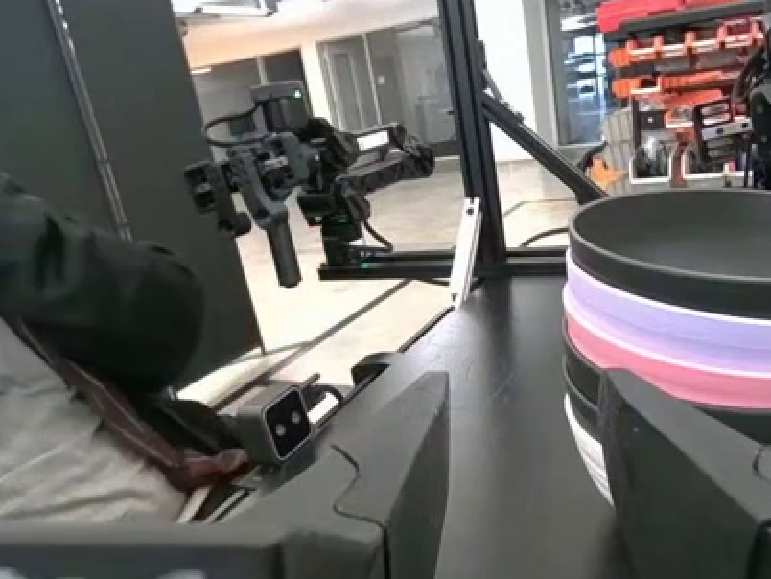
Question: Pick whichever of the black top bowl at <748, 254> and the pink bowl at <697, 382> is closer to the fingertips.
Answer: the pink bowl

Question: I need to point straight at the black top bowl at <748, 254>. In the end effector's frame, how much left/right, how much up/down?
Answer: 5.7 inches right and 1.7 inches down

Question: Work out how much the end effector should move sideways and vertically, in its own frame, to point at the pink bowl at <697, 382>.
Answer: 3.2 inches right and 2.5 inches down

